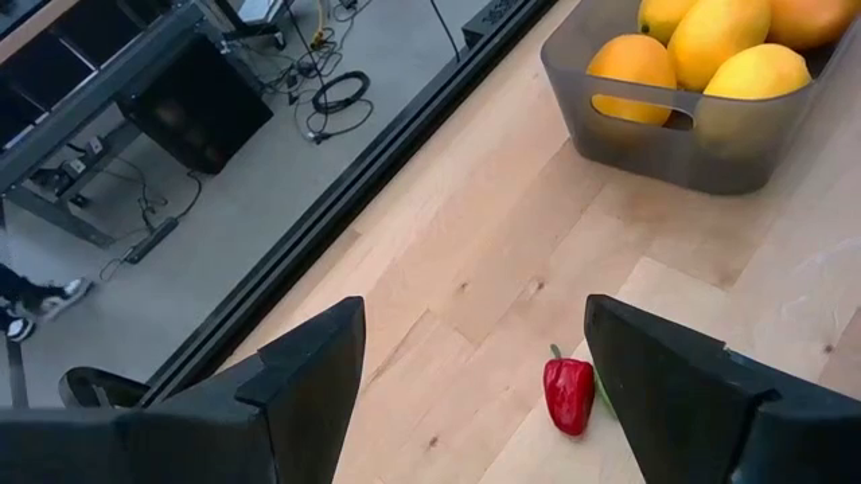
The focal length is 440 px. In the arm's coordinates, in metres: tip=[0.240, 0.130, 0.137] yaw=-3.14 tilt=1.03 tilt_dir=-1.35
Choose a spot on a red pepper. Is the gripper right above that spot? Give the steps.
Red pepper: pixel (568, 394)
Where the gripper would land: (552, 448)
Offset right in the image ≈ 0.014 m
Offset up in the image ≈ 0.019 m
Image right, in the arm's axes = (cos(yaw), sin(yaw)) = (cos(-3.14), sin(-3.14)) = (-1.000, -0.002)
Image up, in the arm's axes = (-sin(yaw), cos(yaw)) = (0.002, -1.000)
Move = offset right · image right + offset up · image up = 0.014 · (-1.000, -0.002) + 0.019 · (0.002, -1.000) = (-0.014, -0.019) m
Target = tip + move = (0.240, 0.130) + (-0.014, -0.019) = (0.226, 0.111) m
Length of the move = √((-0.014)² + (-0.019)²) = 0.024 m
Lined up (within 0.02 m)? 0.024 ≥ 0.02, so no
